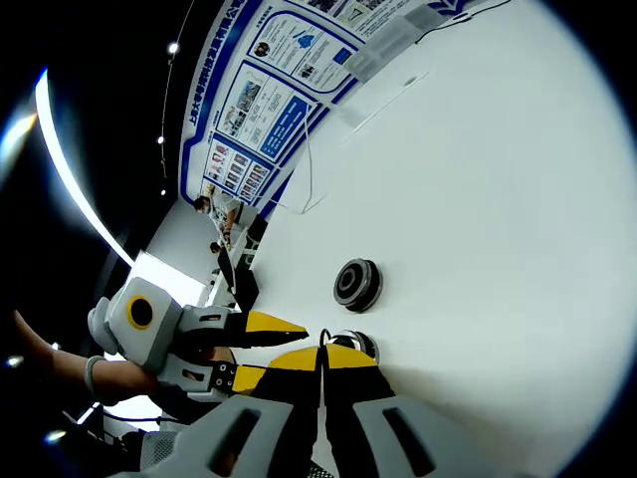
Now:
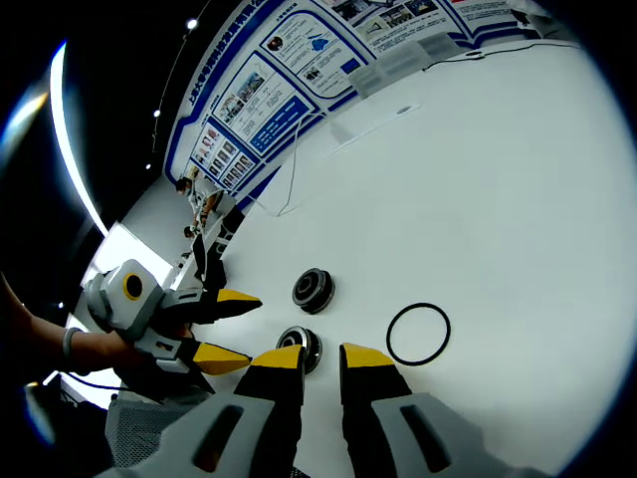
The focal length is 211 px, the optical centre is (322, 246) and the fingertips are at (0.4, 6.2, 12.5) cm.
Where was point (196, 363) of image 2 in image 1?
[237, 393]
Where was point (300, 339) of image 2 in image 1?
[350, 343]
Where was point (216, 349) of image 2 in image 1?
[256, 370]
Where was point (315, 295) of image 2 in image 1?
[361, 290]
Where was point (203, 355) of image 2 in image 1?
[243, 382]
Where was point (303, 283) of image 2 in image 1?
[345, 278]
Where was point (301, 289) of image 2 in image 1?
[343, 285]
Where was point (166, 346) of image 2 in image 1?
[195, 374]
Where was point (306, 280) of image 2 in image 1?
[348, 274]
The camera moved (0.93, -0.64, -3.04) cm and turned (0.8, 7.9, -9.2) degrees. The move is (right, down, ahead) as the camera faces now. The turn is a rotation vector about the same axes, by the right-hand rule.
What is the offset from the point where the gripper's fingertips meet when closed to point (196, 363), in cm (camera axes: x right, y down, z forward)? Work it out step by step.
Match in image 1: (237, 393)
Lens distortion: too large to triangulate
Depth by eye ≈ 13.5 cm
Right of the camera ≈ -10.7 cm
Down from the camera ≈ 10.0 cm
Offset = (right, down, depth) - fingertips = (-10.7, 10.0, 13.5) - (0.4, 6.2, 12.5) = (-11.1, 3.8, 1.0) cm
Between the fingers? no
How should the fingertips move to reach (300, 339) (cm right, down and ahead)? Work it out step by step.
Match in image 1: (350, 343)
Lens distortion: too large to triangulate
Depth by eye ≈ 16.0 cm
Right of the camera ≈ -1.8 cm
Down from the camera ≈ 7.6 cm
Offset = (right, down, depth) - fingertips = (-1.8, 7.6, 16.0) - (0.4, 6.2, 12.5) = (-2.2, 1.4, 3.5) cm
Between the fingers? no
